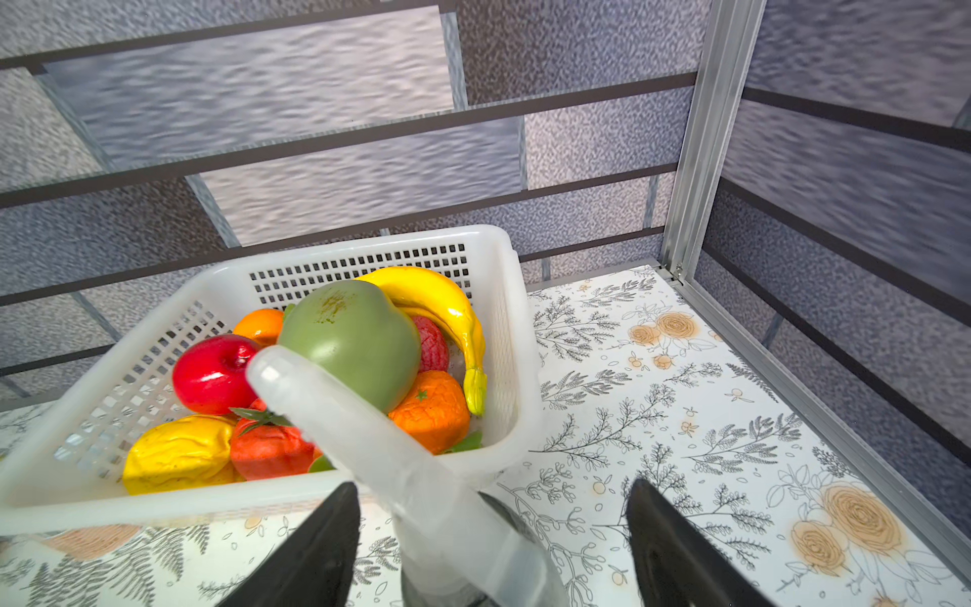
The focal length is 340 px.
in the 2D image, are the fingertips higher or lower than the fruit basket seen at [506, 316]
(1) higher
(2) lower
(2) lower

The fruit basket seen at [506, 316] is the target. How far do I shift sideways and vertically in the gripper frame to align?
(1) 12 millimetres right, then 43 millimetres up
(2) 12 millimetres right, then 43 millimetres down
(2) 12 millimetres right, then 43 millimetres down

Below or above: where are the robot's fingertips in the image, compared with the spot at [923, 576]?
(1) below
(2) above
(2) above

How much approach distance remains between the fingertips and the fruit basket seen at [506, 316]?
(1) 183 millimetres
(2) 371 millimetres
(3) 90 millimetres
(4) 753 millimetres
(1) 183 millimetres

